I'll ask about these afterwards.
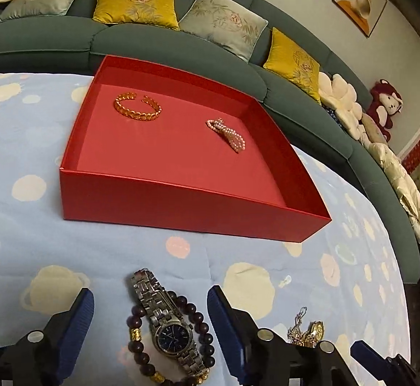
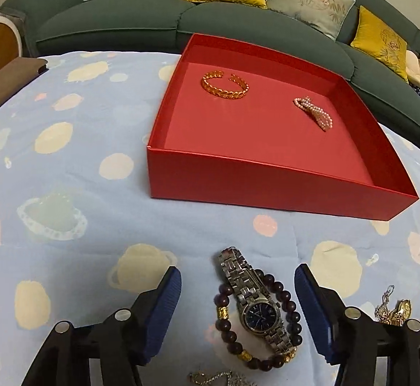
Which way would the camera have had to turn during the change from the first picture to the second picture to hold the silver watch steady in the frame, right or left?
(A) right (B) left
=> (A) right
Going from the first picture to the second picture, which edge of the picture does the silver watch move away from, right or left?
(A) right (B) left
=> (B) left
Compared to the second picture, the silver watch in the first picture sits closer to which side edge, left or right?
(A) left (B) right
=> (A) left
